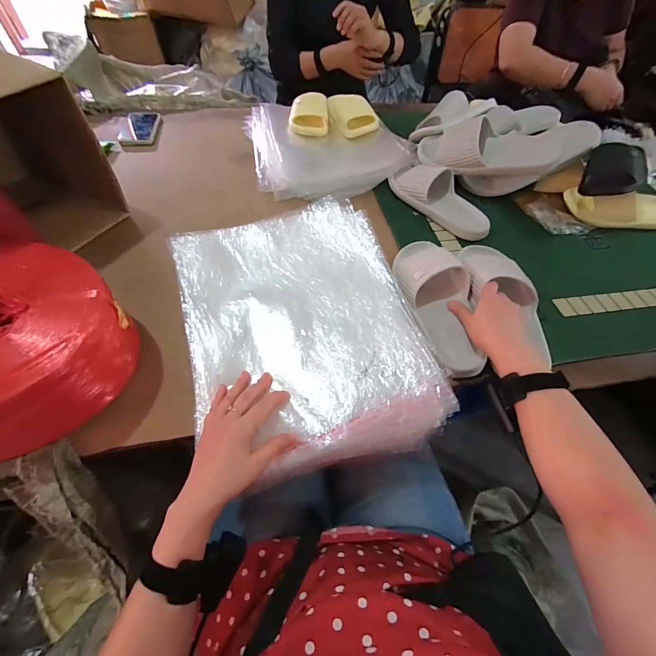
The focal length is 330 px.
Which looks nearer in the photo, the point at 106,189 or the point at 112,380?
the point at 112,380

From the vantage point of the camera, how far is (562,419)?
0.38 m

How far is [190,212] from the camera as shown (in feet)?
2.36

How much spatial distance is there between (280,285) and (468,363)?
1.059 feet

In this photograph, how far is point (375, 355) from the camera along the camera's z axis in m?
0.48

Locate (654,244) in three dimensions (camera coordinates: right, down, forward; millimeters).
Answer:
(760, -194, 765)

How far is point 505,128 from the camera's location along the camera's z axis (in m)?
0.81

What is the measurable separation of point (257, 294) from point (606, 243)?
0.78m

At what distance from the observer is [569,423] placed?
37.7cm

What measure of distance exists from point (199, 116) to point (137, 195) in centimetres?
45.7

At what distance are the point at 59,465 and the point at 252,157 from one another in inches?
29.63

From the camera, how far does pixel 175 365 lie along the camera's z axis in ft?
1.66

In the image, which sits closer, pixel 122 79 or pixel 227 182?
pixel 227 182

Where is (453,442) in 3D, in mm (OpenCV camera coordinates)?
(424, 387, 1107)

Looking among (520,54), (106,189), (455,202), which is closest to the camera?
(106,189)

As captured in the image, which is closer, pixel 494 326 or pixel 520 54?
pixel 494 326

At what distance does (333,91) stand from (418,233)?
0.71 meters

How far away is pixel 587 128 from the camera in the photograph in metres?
0.75

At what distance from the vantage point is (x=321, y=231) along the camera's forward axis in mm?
592

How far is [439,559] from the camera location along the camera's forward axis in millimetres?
456

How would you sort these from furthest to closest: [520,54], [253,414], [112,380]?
[520,54] → [112,380] → [253,414]

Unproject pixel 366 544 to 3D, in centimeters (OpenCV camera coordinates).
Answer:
(5.1, 29.2, 44.3)

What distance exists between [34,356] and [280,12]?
121.1cm
